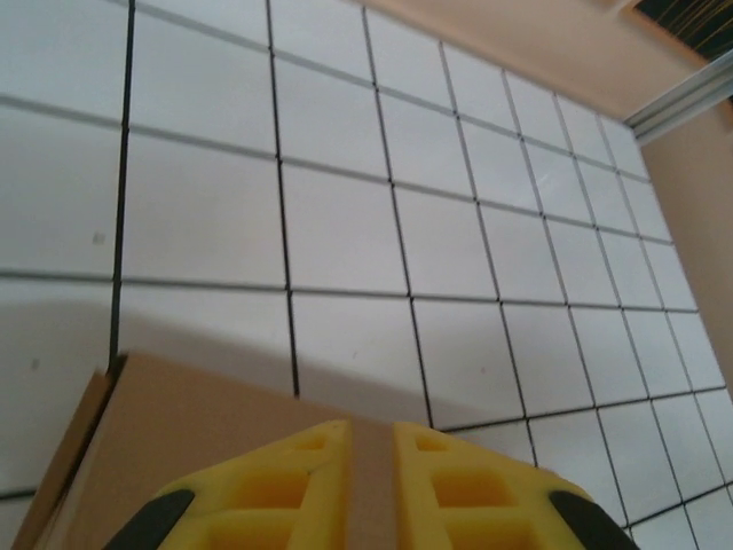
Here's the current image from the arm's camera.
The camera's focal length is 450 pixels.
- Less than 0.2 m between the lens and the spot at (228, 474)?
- yep
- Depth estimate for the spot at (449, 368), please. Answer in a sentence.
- The z-distance from the camera to the spot at (449, 368) is 34.4 cm.
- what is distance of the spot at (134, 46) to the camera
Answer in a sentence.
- In this image, the depth of the spot at (134, 46) is roughly 29.7 cm.
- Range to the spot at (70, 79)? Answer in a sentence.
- Looking through the camera, the spot at (70, 79) is about 26.7 cm away.
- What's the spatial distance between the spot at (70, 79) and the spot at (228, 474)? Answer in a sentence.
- As the crow flies, the spot at (70, 79) to the spot at (228, 474) is 29.1 cm.
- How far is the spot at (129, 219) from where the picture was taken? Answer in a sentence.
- In this image, the depth of the spot at (129, 219) is roughly 25.8 cm.
